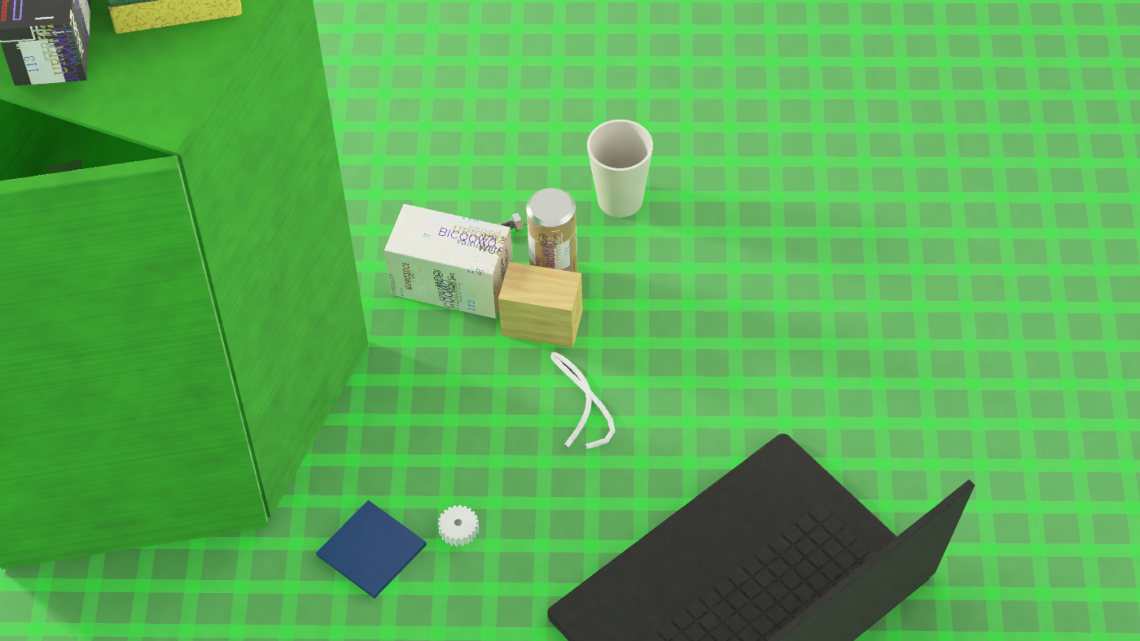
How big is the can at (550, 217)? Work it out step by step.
True size ≈ 9.0 cm
Edge pixels: (550, 188), (552, 267)
Size in pixels = √((552 − 550)² + (267 − 188)²) = 79 px
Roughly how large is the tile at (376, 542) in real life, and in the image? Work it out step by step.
True size ≈ 8.0 cm
Edge pixels: (345, 576), (397, 521)
Size in pixels = √((397 − 345)² + (576 − 521)²) = 76 px
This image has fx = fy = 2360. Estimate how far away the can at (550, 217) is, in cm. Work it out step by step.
Depth = focal length × true size / size in pixels = 2360 × 9.0 / 79 = 268.9 cm
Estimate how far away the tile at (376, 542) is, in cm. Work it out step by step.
Depth = focal length × true size / size in pixels = 2360 × 8.0 / 76 = 248.4 cm
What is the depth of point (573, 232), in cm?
255.0
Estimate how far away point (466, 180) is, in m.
2.723
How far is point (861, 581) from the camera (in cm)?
219.2
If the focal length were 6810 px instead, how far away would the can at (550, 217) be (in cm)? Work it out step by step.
Depth = focal length × true size / size in pixels = 6810 × 9.0 / 79 = 775.8 cm
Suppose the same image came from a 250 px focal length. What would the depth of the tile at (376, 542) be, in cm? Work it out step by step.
Depth = focal length × true size / size in pixels = 250 × 8.0 / 76 = 26.3 cm
